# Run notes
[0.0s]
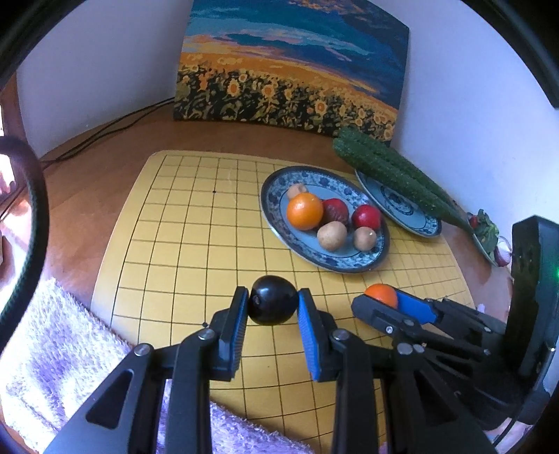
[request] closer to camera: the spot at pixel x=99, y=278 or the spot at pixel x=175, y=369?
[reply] the spot at pixel x=175, y=369
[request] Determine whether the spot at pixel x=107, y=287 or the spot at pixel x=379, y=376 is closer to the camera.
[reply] the spot at pixel x=379, y=376
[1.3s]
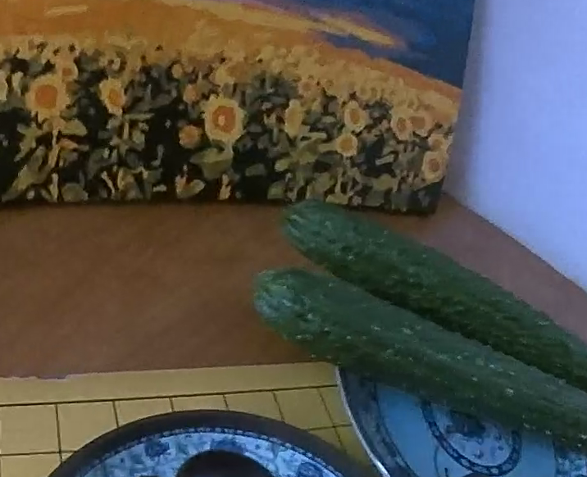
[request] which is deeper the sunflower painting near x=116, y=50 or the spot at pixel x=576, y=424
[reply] the sunflower painting near x=116, y=50
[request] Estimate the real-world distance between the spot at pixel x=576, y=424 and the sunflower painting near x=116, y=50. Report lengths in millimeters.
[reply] 311 mm
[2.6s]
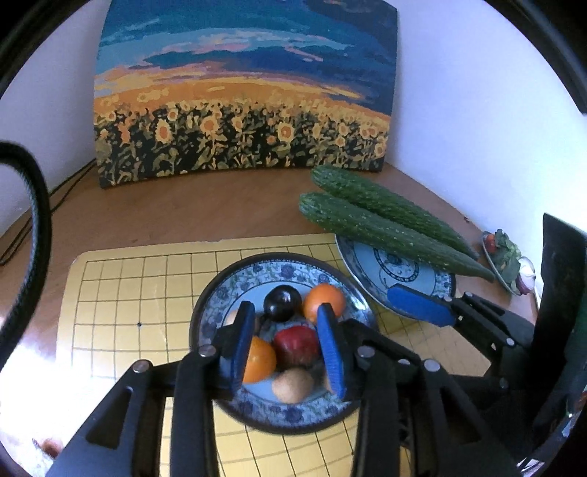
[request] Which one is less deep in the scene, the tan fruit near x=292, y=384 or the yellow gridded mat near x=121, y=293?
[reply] the tan fruit
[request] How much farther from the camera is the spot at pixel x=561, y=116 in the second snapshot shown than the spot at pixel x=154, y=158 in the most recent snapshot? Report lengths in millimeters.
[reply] 192 mm
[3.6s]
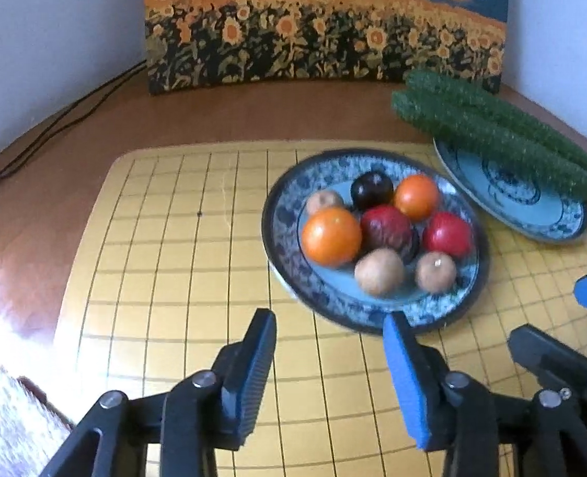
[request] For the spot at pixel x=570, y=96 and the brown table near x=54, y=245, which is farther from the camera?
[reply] the spot at pixel x=570, y=96
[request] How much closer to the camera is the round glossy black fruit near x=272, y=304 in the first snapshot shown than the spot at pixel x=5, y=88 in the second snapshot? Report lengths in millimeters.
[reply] 129 mm
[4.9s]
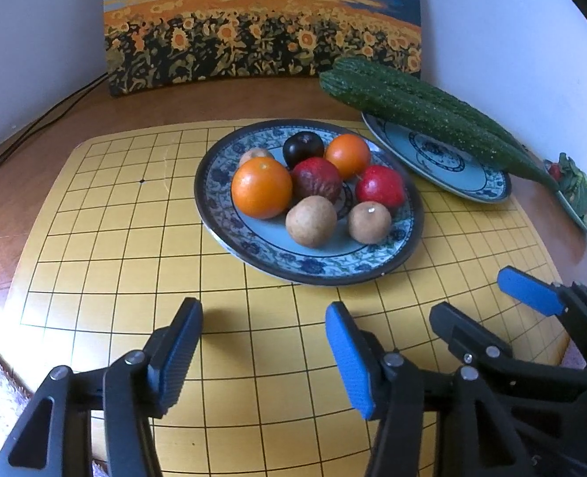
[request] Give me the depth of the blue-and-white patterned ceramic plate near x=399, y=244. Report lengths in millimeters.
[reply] 147 mm
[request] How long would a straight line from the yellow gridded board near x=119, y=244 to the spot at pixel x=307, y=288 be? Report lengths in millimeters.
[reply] 111 mm
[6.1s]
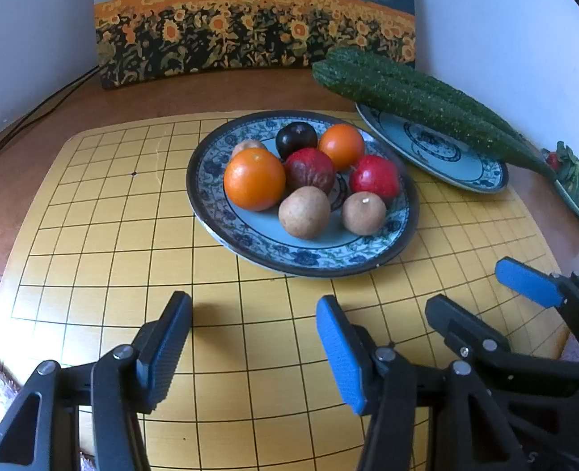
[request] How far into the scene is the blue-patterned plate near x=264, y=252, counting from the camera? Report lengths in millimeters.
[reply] 131 mm
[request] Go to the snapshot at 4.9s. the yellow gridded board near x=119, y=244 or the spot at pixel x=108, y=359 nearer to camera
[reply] the spot at pixel x=108, y=359
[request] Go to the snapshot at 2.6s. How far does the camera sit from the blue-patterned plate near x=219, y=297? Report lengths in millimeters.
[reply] 165 mm
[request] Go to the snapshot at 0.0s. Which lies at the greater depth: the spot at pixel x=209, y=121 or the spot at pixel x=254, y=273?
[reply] the spot at pixel x=209, y=121
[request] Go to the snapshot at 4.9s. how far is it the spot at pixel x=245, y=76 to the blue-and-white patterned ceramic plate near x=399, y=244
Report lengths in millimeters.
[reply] 294 mm
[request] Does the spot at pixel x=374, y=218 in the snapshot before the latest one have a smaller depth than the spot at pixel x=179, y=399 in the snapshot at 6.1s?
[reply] no
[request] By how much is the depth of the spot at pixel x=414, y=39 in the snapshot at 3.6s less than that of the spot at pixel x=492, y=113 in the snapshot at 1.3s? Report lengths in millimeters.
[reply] 140 mm
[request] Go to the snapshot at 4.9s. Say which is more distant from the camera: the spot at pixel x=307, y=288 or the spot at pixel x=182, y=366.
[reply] the spot at pixel x=307, y=288
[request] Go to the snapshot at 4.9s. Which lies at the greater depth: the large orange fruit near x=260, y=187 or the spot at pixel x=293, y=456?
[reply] the large orange fruit near x=260, y=187
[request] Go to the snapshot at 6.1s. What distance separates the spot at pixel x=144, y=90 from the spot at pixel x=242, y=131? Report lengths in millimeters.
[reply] 180 mm
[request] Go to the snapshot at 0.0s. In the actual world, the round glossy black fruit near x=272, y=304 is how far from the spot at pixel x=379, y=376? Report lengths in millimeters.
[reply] 63 mm
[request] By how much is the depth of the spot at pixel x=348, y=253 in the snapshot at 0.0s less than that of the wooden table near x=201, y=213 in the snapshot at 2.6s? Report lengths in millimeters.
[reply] 41 mm
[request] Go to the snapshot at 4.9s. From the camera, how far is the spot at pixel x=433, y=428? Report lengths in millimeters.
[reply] 95 mm
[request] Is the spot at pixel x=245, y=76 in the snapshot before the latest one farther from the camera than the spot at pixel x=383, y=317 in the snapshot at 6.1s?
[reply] yes
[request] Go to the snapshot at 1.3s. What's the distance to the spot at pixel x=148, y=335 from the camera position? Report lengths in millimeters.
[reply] 217 mm
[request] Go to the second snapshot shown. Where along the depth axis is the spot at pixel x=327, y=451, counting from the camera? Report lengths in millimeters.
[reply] 176 mm
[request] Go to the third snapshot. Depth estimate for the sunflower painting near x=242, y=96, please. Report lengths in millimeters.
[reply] 241 mm
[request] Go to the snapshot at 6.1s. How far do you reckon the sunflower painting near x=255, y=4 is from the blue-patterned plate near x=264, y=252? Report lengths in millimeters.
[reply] 330 mm
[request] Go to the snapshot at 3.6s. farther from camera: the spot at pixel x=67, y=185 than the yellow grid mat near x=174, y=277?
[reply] yes
